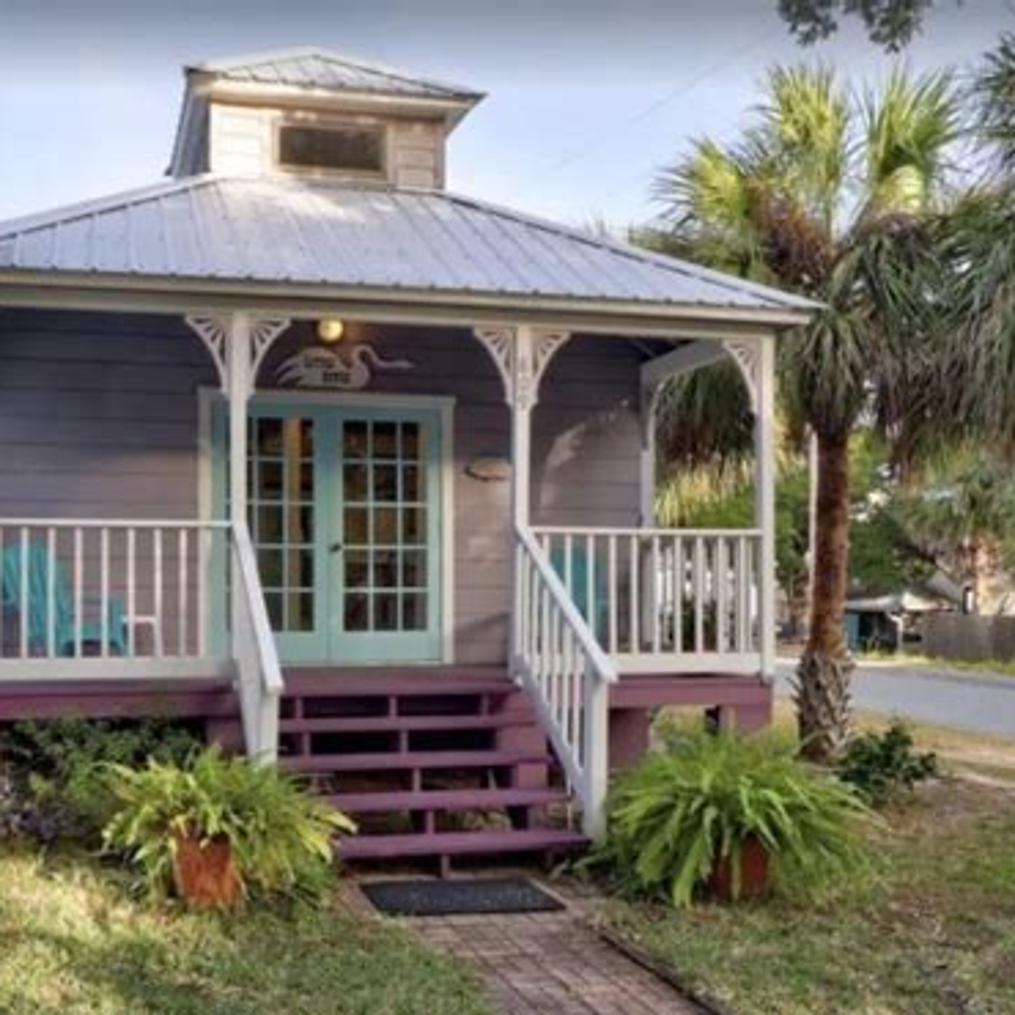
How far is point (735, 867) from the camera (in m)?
6.41
